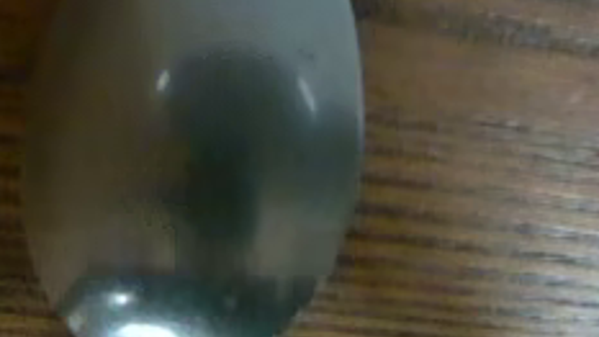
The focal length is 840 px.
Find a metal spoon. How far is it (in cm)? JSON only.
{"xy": [194, 160], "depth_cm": 6.6}
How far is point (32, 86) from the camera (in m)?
0.072
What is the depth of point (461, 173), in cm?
8.2
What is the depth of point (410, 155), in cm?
8.1
